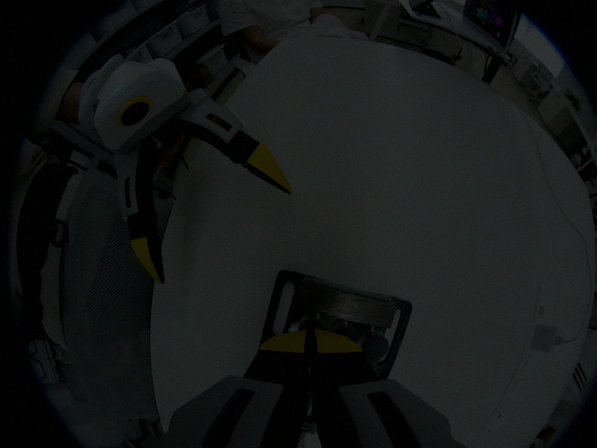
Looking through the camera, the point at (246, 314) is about 19.2 centimetres away.
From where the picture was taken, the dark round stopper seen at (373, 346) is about 11.3 centimetres away.
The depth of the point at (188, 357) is 19.0 centimetres.
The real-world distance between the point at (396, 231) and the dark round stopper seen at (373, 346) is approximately 11.8 centimetres.
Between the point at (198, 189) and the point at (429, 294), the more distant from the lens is the point at (198, 189).
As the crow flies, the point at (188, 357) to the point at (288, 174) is 26.8 centimetres.
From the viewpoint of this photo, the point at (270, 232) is 20.5 centimetres away.
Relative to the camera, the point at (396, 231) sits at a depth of 18.7 centimetres.
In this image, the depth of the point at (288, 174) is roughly 21.5 centimetres.
